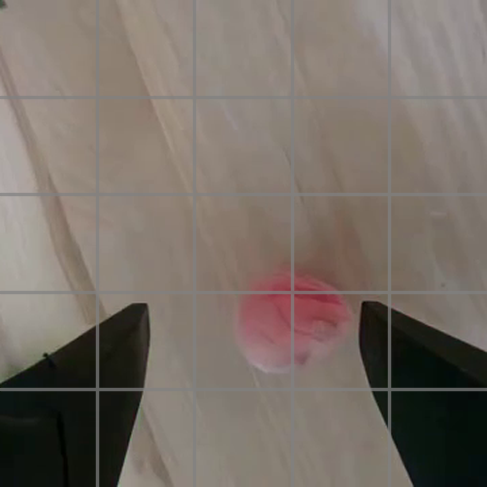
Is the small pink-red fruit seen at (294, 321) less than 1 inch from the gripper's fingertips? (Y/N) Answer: Y
